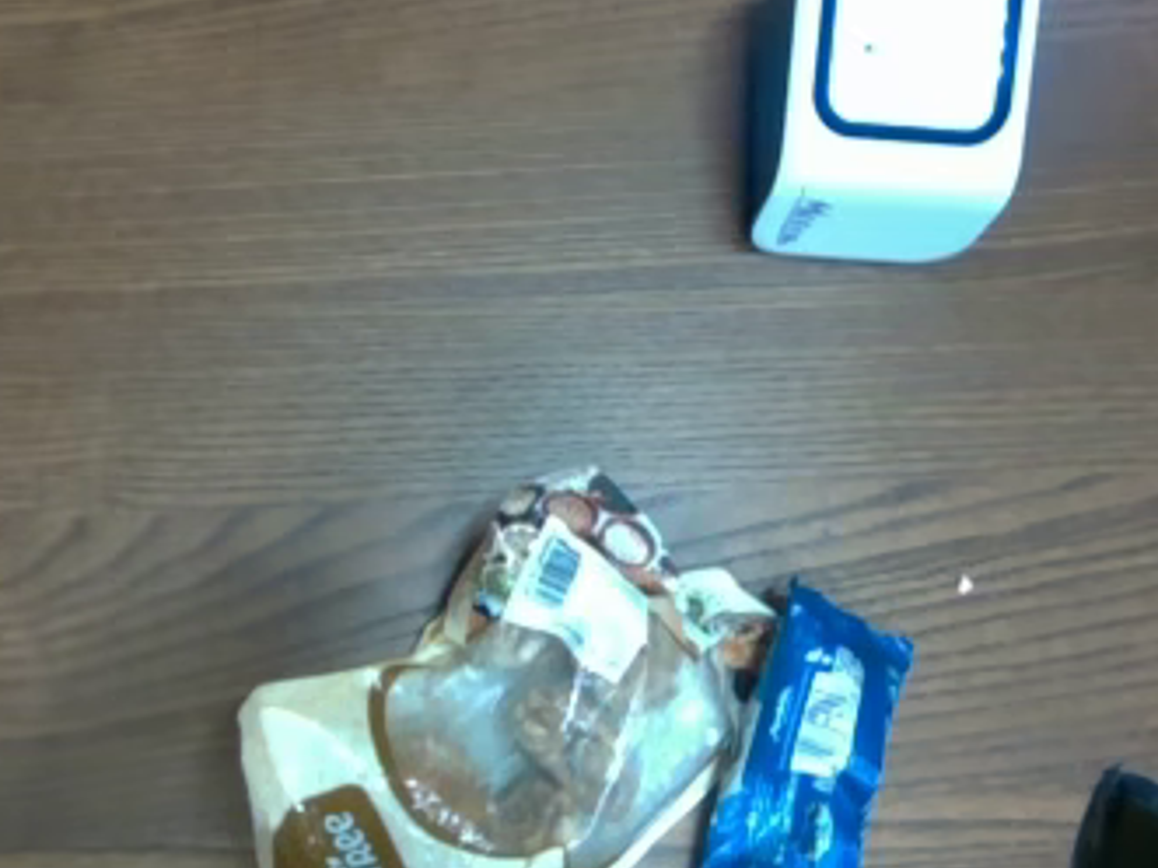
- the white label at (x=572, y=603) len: 4.9 centimetres
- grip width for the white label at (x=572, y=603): 3.2 centimetres
